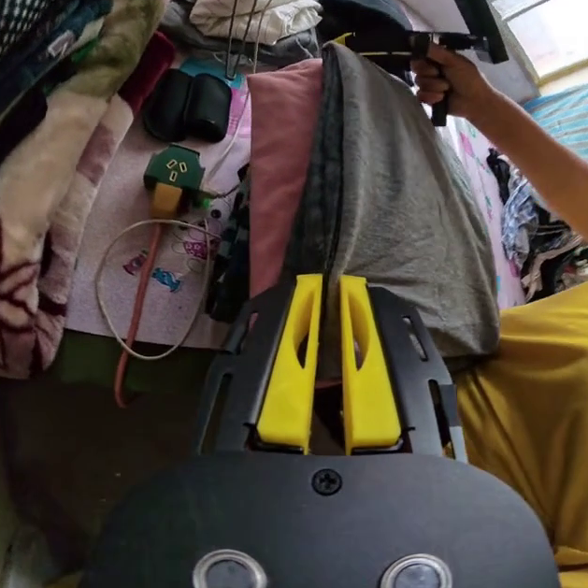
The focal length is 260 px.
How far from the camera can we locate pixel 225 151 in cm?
41.9

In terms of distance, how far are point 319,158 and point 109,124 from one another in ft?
1.051

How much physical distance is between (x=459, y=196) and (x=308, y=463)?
33.0 cm

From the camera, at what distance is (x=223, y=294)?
0.288m

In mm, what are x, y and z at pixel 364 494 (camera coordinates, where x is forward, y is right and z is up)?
(45, 14, -42)

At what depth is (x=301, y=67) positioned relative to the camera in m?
0.274

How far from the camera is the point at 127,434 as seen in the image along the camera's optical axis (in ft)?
2.930

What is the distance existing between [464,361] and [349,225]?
0.239 metres

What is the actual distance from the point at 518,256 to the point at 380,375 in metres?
1.513

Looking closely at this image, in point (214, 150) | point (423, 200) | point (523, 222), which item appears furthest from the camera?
point (523, 222)

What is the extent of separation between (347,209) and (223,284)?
168 millimetres

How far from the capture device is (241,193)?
0.342 m

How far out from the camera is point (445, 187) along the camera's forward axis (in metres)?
0.255

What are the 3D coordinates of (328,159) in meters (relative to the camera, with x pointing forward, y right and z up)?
(0.192, 0.026, 0.107)

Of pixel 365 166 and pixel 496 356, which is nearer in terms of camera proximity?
pixel 365 166

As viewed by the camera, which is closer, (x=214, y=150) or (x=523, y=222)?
(x=214, y=150)

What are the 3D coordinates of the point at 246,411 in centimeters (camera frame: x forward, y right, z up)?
(6.9, -1.4, -3.2)

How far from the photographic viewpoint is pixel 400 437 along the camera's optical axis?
63 mm

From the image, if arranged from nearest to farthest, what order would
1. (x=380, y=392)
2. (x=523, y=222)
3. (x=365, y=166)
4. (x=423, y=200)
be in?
(x=380, y=392)
(x=365, y=166)
(x=423, y=200)
(x=523, y=222)

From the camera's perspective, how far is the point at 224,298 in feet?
0.946

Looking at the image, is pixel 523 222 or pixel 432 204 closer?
pixel 432 204

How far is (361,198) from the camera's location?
0.179 m

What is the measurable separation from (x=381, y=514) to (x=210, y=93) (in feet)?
1.847
